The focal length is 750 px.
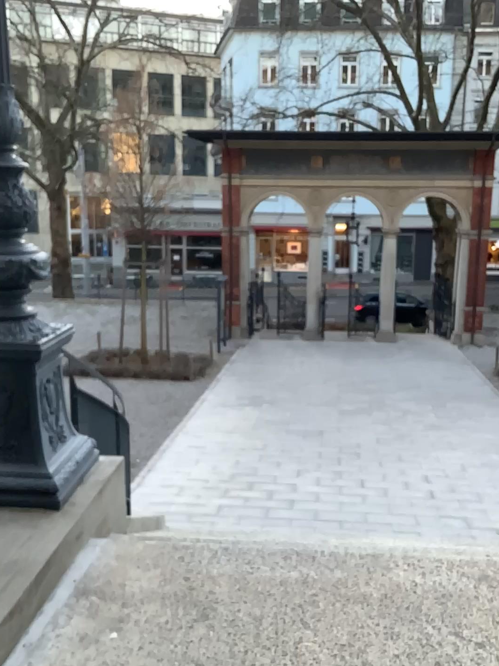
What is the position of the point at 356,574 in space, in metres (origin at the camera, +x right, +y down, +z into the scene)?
(0.45, 1.03, 3.17)

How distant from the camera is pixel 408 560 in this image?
10.8 ft

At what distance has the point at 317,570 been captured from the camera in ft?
10.5

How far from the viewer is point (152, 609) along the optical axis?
9.55 ft

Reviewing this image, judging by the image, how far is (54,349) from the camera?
370 cm

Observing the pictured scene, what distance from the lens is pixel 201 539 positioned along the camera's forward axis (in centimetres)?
348

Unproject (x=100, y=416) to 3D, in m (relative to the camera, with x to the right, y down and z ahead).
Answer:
(-0.95, 0.53, 4.82)

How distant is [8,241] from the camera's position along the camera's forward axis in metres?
3.46

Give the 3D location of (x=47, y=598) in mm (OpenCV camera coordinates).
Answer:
(-784, 1033, 2946)

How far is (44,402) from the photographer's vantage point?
3610 millimetres

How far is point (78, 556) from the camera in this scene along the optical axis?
3.35 metres

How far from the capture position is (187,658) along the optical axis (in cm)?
260
